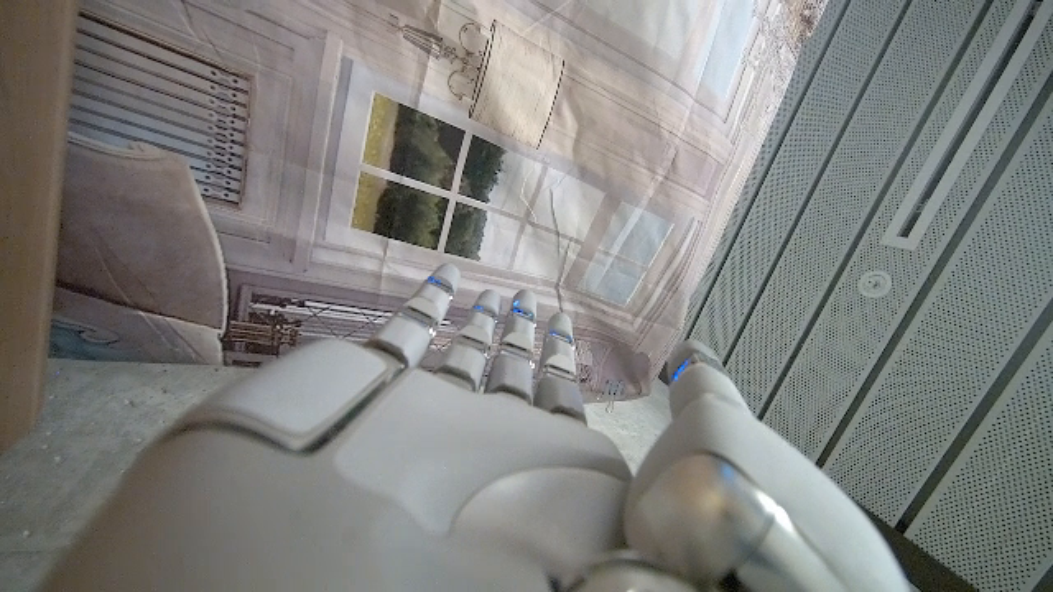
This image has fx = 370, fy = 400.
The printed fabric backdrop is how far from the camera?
443 mm
